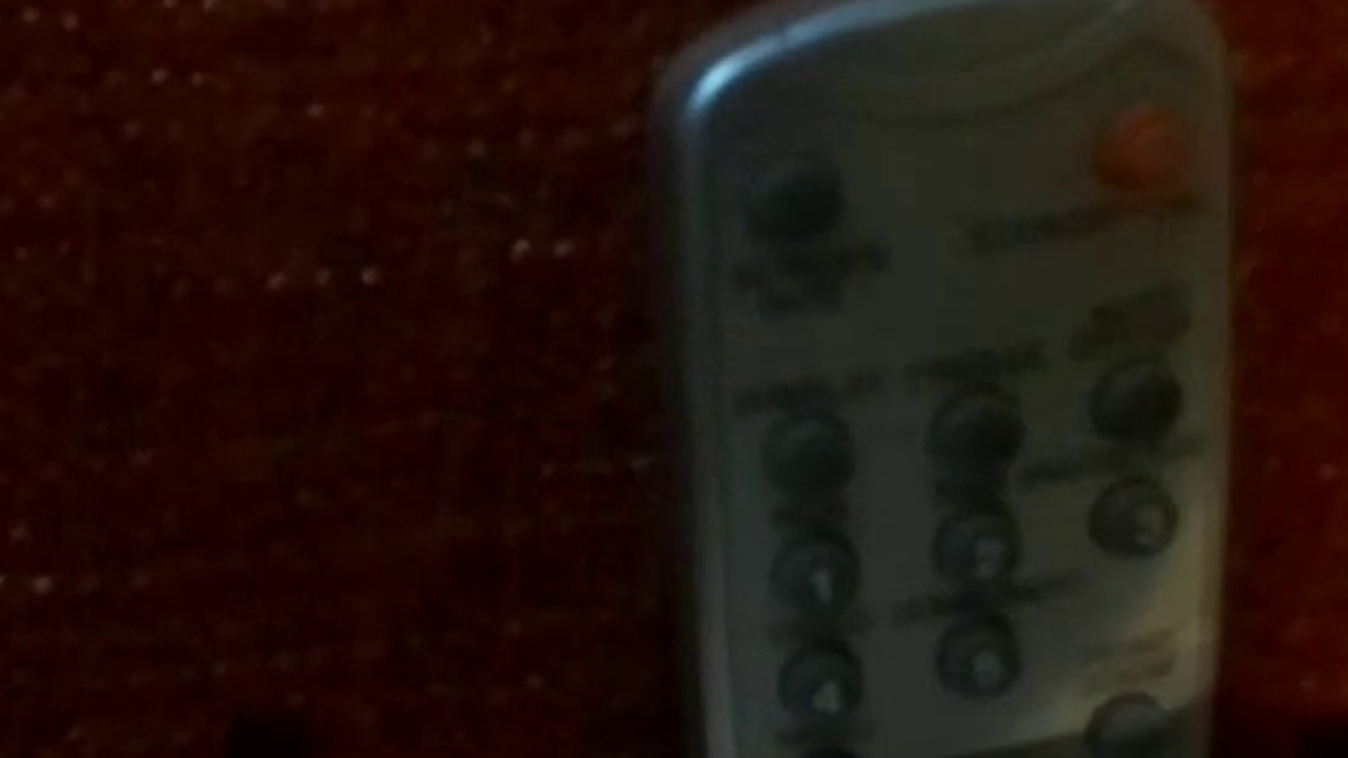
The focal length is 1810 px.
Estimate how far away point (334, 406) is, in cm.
16.8
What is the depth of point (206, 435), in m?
0.168
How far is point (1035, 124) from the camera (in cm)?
14.0
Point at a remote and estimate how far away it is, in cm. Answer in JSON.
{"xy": [939, 139], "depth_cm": 14.0}
